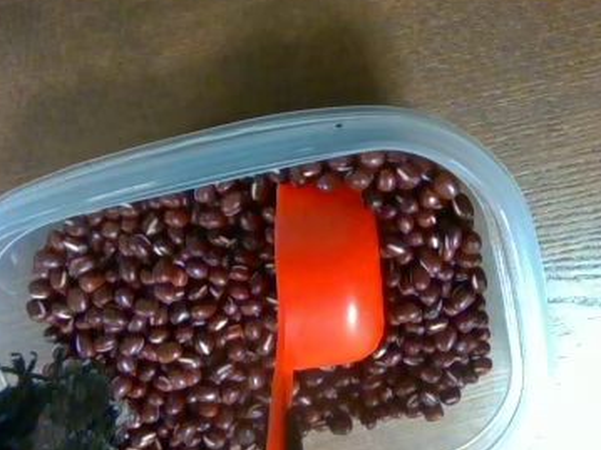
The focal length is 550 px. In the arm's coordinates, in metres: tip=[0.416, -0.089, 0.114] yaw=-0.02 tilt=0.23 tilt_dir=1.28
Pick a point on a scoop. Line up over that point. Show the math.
Scoop: at (328, 286)
Spot straight below the gripper: (370, 278)
Error right in the image: about -0.011 m
Error up in the image: about 0.000 m
Image right, in the arm's axes = (cos(yaw), sin(yaw)) = (cos(-0.02), sin(-0.02)) = (1.000, -0.020)
Image up, in the arm's axes = (-sin(yaw), cos(yaw)) = (0.020, 1.000)
Move = error right * image right + error up * image up = -0.011 * (1.000, -0.020) + 0.000 * (0.020, 1.000) = (-0.011, 0.000) m
Target = tip + move = (0.416, -0.089) + (-0.011, 0.000) = (0.405, -0.089) m
Distance to move = sqrt((-0.011)^2 + 0.000^2) = 0.011 m
Lined up before moving (within 0.02 m)? 0.011 < 0.02, so yes
